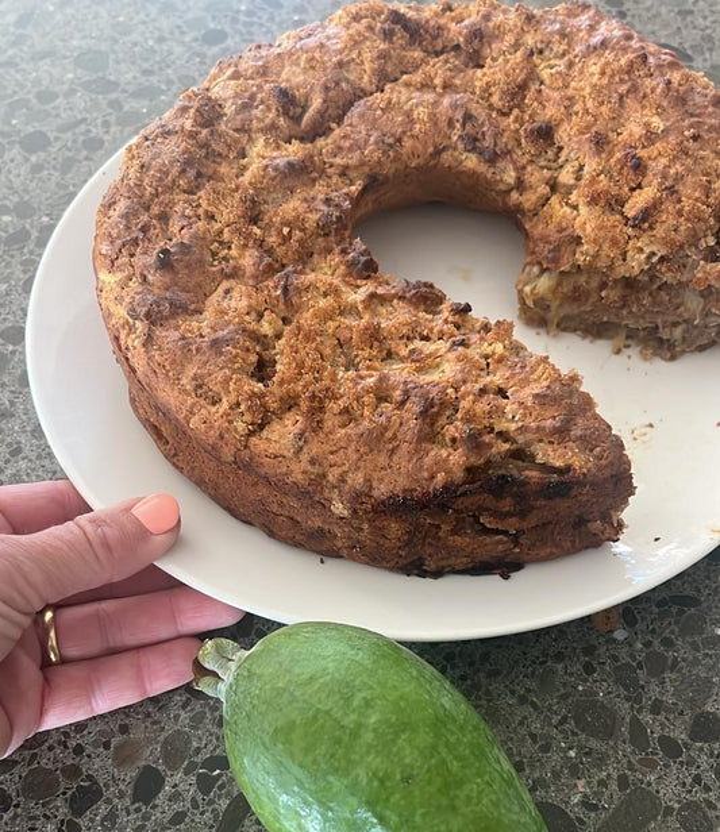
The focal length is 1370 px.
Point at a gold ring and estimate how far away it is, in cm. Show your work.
Location: (49, 636)
Edges: (45, 607), (52, 663)
Span in pixels = sqrt((52 - 45)^2 + (663 - 607)^2) = 56 px
True span ≈ 1.7 cm
Depth = focal length * true span / span in pixels = 1370 * 1.7 / 56 = 41.6 cm
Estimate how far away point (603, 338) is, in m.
0.434
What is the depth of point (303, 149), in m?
0.431
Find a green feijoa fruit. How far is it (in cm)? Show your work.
Location: (358, 739)
Edges: (199, 661), (545, 825)
Span in pixels = sqrt((545 - 199)^2 + (825 - 661)^2) = 383 px
True span ≈ 8.6 cm
Depth = focal length * true span / span in pixels = 1370 * 8.6 / 383 = 30.8 cm
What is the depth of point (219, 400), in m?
0.377
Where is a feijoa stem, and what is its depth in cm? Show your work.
Location: (216, 666)
Edges: (204, 692), (228, 639)
Span in pixels = sqrt((228 - 204)^2 + (692 - 639)^2) = 58 px
True span ≈ 1.4 cm
Depth = focal length * true span / span in pixels = 1370 * 1.4 / 58 = 33.1 cm
